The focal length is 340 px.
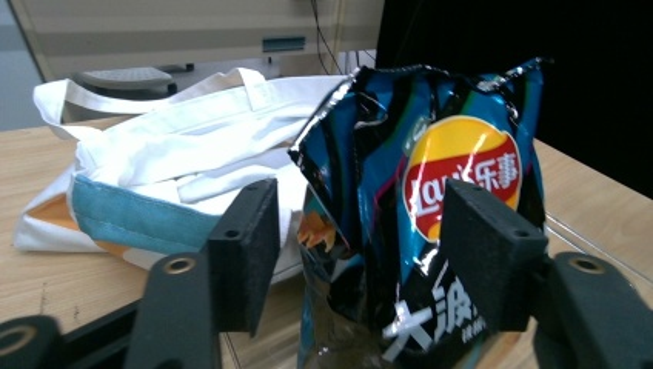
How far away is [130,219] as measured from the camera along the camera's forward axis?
185 millimetres

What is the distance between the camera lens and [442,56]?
1.501 meters

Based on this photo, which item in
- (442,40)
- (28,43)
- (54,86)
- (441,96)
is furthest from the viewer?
(442,40)

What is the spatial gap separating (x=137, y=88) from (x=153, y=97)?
0.079m

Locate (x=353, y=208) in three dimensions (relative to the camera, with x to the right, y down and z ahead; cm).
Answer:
(1.0, 0.9, 13.3)

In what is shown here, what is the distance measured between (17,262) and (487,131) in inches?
13.75

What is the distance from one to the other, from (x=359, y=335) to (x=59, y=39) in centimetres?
142.8

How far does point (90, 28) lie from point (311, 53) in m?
0.878

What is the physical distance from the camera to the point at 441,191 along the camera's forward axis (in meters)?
0.132

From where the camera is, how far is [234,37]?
137.6cm

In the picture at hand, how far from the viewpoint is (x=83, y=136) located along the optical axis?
0.273 metres

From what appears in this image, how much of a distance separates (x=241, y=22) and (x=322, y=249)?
4.697ft

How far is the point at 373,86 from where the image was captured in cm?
12.1

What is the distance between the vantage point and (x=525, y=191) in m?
0.162

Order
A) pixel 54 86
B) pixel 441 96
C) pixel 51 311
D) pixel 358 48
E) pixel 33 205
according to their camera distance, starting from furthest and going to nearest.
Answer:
pixel 358 48
pixel 54 86
pixel 33 205
pixel 51 311
pixel 441 96

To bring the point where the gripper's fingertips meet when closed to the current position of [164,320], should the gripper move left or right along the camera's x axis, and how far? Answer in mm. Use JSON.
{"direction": "left", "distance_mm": 35}

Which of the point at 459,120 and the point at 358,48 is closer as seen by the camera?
the point at 459,120

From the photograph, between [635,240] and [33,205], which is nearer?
[33,205]

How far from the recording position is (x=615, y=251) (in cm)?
35.7

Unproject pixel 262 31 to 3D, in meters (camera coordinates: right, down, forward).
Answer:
(-0.274, -0.652, 1.415)

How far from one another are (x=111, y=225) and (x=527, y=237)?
20.2 centimetres

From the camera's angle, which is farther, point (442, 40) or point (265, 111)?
point (442, 40)

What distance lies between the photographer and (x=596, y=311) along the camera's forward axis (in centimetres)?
5.2

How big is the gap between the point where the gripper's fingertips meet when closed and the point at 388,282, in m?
0.034

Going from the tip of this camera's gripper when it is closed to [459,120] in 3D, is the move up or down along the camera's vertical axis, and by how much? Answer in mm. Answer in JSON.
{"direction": "up", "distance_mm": 35}

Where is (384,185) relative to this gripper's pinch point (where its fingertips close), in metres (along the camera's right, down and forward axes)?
(0.013, -0.007, 0.017)

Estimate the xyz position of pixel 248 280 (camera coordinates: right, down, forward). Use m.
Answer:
(-0.017, 0.021, 0.073)
